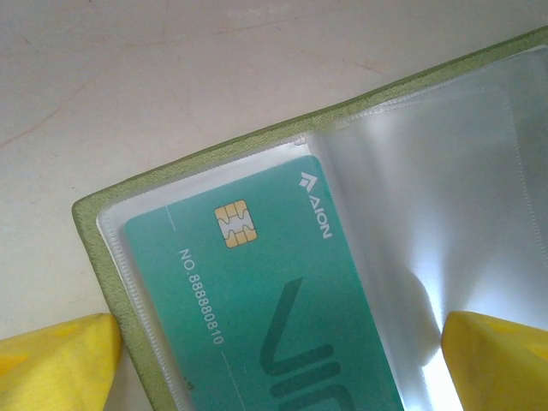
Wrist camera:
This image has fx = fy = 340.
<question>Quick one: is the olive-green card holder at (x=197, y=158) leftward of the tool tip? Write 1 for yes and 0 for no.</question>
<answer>1</answer>
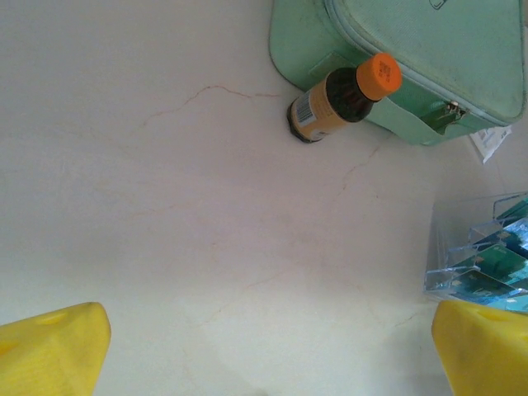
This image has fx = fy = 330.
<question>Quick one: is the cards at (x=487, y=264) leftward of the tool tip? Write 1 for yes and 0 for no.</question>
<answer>0</answer>
